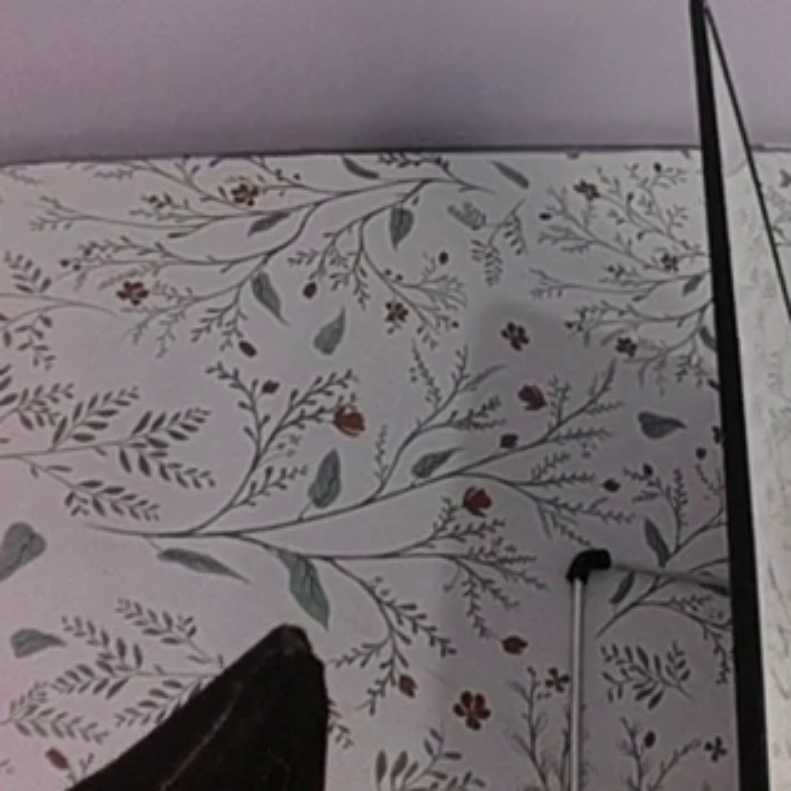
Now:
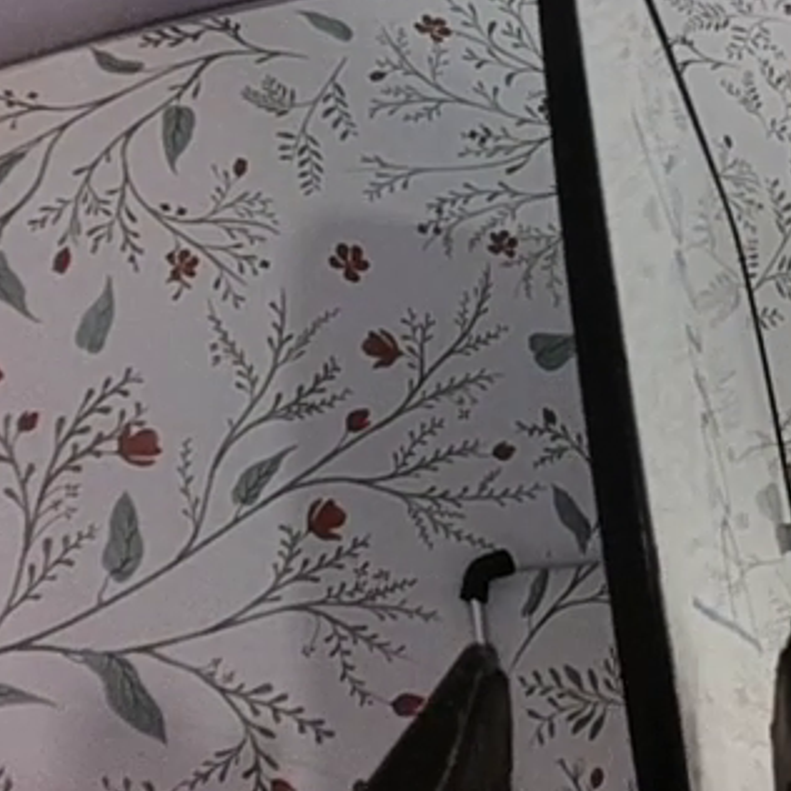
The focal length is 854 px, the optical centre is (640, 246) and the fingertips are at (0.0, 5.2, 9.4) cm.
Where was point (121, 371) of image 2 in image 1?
[344, 370]
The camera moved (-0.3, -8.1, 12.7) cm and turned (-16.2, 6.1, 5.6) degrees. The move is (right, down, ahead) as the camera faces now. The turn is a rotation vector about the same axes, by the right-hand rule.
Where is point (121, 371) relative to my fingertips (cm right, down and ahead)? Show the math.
Match in image 1: (344, 370)
Lens distortion: significant, but it mostly cancels in the depth
Without the rotation = (344, 370) rotated by (16.2, -6.1, -5.6) degrees = (242, 161)
Parallax in y = 161 − 371 = -210 px
Pixels from centre = 161 − 246 = -85 px
Depth = (focal length × move down − pixels from centre × move ahead) ÷ parallax = (854 × (-8.1) − (-85) × 12.7) ÷ (-210) = (-6917.4 − (-1079.5)) ÷ (-210) = -5837.9 ÷ (-210) = 27.8 cm
Right of the camera ≈ -19.5 cm
Down from the camera ≈ 4.7 cm
Offset = (right, down, depth) − fingertips = (-19.5, 4.7, 27.8) − (0.0, 5.2, 9.4) = (-19.5, -0.5, 18.4) cm
Is that point where the fingertips would close? no
